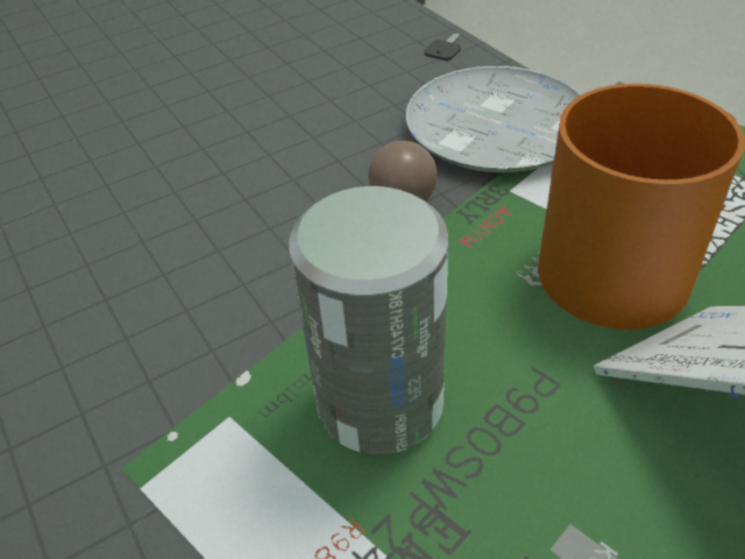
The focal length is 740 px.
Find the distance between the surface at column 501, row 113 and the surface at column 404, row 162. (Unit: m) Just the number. 0.141
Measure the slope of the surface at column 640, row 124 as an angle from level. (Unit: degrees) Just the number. 90
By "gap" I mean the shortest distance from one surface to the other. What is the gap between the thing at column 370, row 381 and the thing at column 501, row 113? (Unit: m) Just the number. 0.165
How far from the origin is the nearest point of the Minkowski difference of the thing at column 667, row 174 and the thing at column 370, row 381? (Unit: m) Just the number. 0.091
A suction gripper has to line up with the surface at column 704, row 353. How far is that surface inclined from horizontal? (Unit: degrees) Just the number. 43
